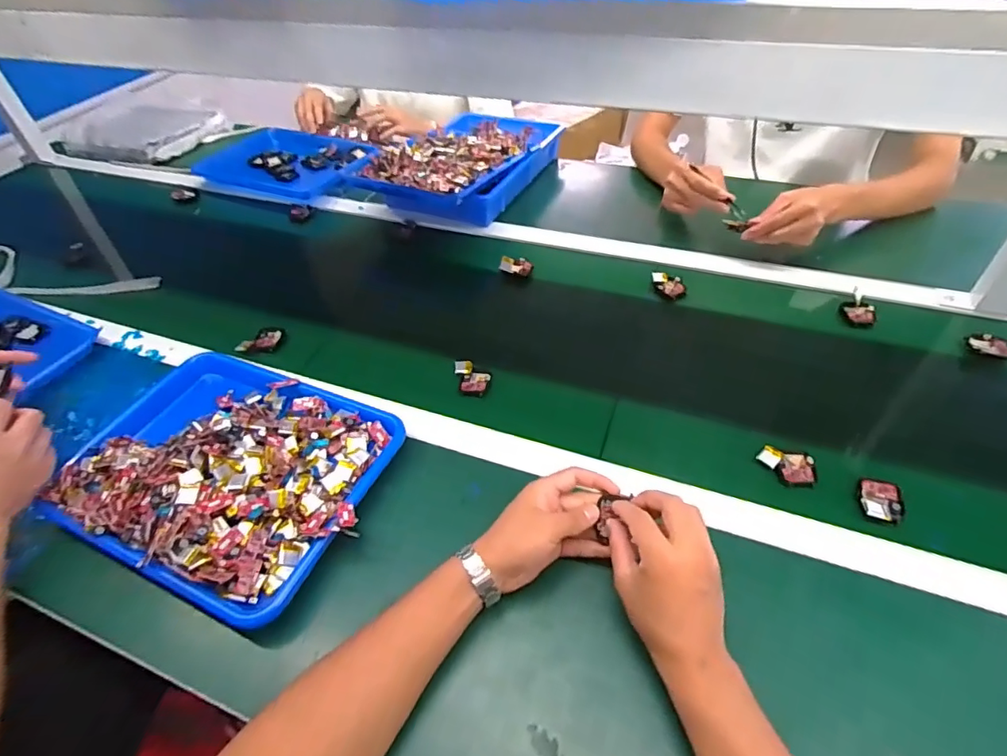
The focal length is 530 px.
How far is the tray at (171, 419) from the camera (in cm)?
58.0
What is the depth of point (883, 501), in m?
0.518
